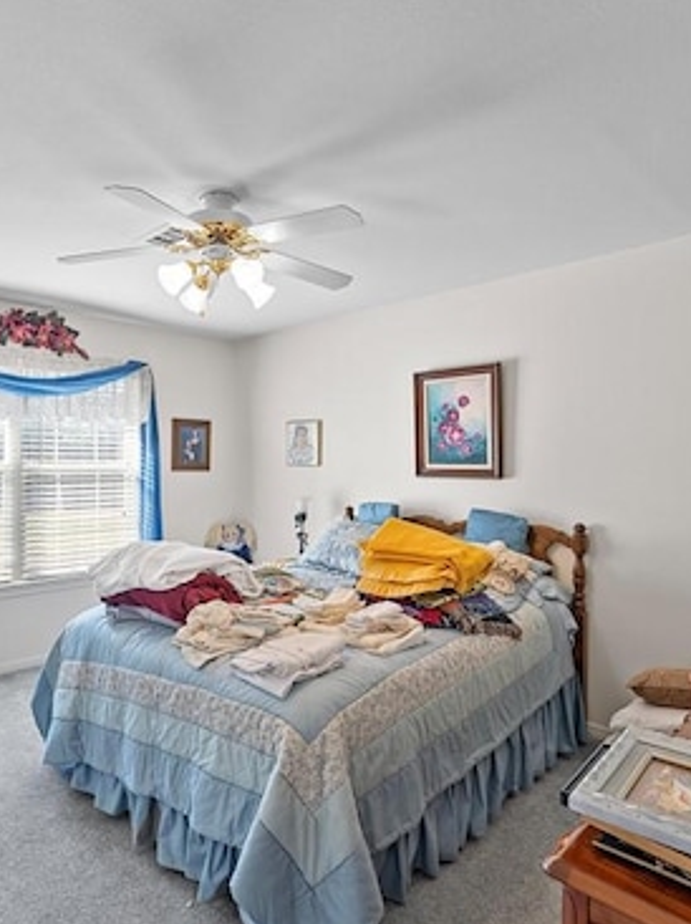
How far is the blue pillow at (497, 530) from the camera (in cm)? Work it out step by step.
Opposite edges: (465, 521), (530, 535)
Actual span: about 37.2 cm
Apparent span = sqrt((530 - 465)^2 + (535 - 521)^2) = 66 px
Focal length: about 640 px
Distance = focal length * actual span / apparent span = 640 * 37.2 / 66 = 360.7 cm
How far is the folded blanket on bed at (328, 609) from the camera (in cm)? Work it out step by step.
Opposite edges: (299, 613), (363, 601)
Actual span: about 28.7 cm
Apparent span = sqrt((363 - 299)^2 + (613 - 601)^2) = 65 px
Distance = focal length * actual span / apparent span = 640 * 28.7 / 65 = 282.6 cm
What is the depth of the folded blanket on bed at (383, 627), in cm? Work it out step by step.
Opposite edges: (341, 627), (424, 628)
Actual span: about 32.9 cm
Apparent span = sqrt((424 - 341)^2 + (628 - 627)^2) = 83 px
Distance = focal length * actual span / apparent span = 640 * 32.9 / 83 = 253.7 cm
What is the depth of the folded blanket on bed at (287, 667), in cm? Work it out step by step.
Opposite edges: (245, 681), (341, 632)
Actual span: about 36.3 cm
Apparent span = sqrt((341 - 245)^2 + (681 - 632)^2) = 108 px
Distance = focal length * actual span / apparent span = 640 * 36.3 / 108 = 215.1 cm
